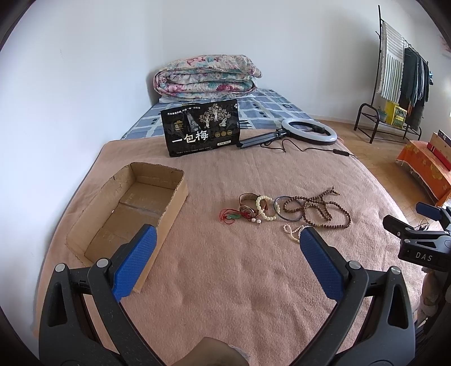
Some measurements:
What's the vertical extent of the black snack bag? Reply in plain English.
It stands 5 inches high.

